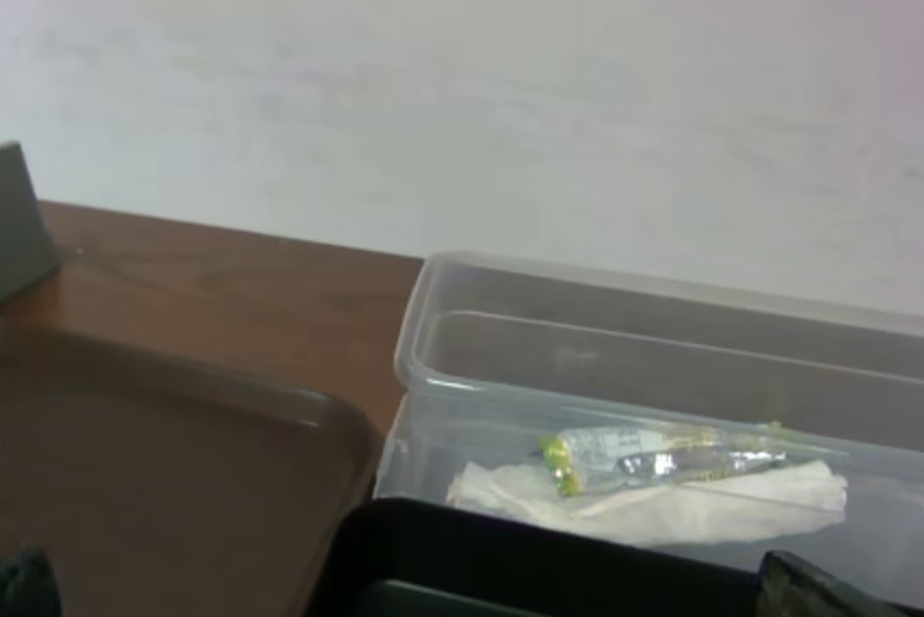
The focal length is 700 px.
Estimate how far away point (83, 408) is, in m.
0.396
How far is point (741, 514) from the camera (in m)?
0.336
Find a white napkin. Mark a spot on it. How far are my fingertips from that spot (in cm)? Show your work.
Where the fingertips would meet: pixel (392, 612), depth ≈ 9.5 cm
White napkin: pixel (782, 501), depth ≈ 33.8 cm
Ahead = object depth - fingertip depth = 33.8 - 9.5 = 24.3 cm
Right of the fingertips ≈ 18.9 cm
Down from the fingertips ≈ 3.6 cm
Straight-line distance = sqrt(ahead^2 + right^2 + down^2) = sqrt(24.3^2 + 18.9^2 + 3.6^2) = 31.0 cm
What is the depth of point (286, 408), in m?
0.406
